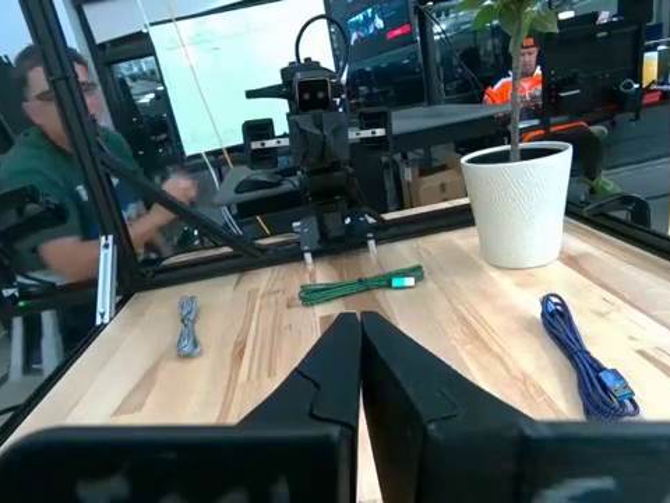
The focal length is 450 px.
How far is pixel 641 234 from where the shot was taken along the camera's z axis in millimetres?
580

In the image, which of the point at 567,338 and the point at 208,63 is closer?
the point at 567,338

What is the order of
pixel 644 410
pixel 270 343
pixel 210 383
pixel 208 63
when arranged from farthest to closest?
pixel 208 63, pixel 270 343, pixel 210 383, pixel 644 410

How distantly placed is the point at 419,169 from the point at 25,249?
2980mm

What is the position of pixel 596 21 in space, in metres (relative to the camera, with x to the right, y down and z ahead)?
(1.191, -1.047, 2.087)

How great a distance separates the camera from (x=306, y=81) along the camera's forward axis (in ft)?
1.919

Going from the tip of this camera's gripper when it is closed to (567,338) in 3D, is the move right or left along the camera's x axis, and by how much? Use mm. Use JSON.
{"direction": "right", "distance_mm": 193}

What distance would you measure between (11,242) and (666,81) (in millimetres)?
2844

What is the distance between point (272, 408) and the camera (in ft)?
0.201

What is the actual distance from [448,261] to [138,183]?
1.601ft

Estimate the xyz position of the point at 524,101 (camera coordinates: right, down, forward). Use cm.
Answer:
(92.9, -73.9, 225.4)

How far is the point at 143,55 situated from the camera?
3.244m

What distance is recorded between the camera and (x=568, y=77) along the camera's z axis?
2.106 meters

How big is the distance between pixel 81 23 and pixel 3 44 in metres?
0.634

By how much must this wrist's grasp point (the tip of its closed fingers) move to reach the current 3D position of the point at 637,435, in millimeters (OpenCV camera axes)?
(16, -4, -74)

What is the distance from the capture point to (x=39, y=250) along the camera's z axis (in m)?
0.798

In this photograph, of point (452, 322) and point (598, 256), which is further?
point (598, 256)

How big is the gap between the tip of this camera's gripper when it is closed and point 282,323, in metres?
0.447

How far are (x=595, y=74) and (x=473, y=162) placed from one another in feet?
6.480

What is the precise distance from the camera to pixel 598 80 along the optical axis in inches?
84.42

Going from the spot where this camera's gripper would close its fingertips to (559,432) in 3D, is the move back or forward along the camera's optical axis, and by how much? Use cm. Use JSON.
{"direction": "back", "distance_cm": 7.4}

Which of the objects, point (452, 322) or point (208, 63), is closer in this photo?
point (452, 322)

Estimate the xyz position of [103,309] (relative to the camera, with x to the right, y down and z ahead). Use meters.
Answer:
(-0.345, 0.087, 0.662)

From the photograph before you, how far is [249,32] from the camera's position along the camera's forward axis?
2.992 m

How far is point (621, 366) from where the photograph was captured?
367 mm

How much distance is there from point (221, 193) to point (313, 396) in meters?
1.112

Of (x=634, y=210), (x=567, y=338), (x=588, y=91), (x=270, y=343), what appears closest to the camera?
(x=567, y=338)
